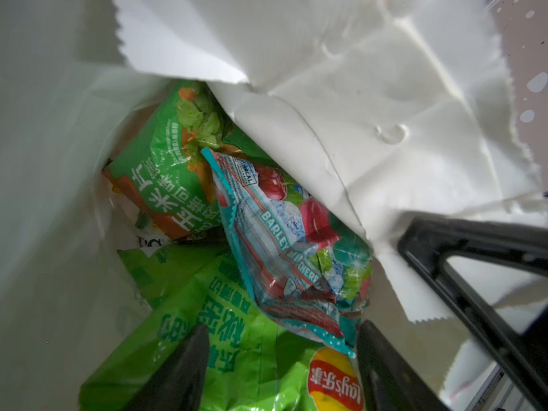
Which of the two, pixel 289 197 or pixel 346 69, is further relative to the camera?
pixel 289 197

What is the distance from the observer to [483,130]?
2.38 inches

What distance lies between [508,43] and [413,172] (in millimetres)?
703

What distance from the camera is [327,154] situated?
8.3cm

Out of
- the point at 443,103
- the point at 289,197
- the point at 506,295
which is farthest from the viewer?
the point at 289,197

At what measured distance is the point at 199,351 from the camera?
8.6 cm

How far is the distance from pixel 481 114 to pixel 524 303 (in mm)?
68

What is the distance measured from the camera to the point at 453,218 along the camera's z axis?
0.077 m

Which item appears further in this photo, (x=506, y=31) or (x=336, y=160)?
(x=506, y=31)

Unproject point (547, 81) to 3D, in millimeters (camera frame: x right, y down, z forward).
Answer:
(552, -234, 440)

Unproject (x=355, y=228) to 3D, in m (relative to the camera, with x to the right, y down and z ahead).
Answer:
(0.033, 0.009, 0.094)

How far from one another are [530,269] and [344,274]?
0.074 meters

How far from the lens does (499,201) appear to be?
70 mm

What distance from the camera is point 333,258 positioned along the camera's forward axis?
12.7cm

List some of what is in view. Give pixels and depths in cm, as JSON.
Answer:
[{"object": "teal-white packet", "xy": [286, 241], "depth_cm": 11.6}, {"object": "large green chip bag", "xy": [239, 356], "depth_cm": 9.8}]

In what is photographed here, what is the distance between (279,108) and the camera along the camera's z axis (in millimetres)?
80

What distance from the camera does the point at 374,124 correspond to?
71mm

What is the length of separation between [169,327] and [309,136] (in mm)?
89
